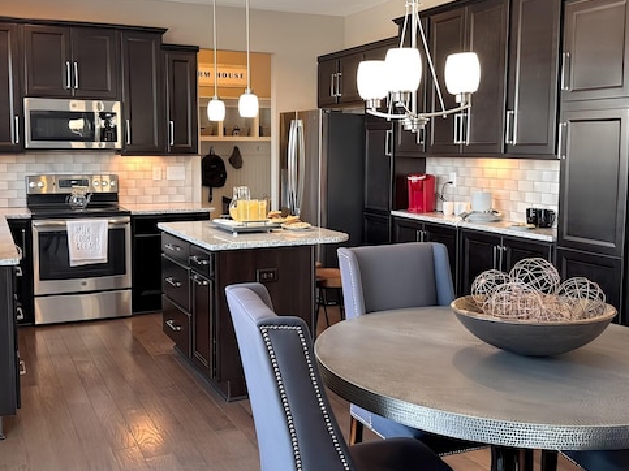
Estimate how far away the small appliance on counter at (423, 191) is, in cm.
559.4
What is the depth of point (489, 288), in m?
2.133
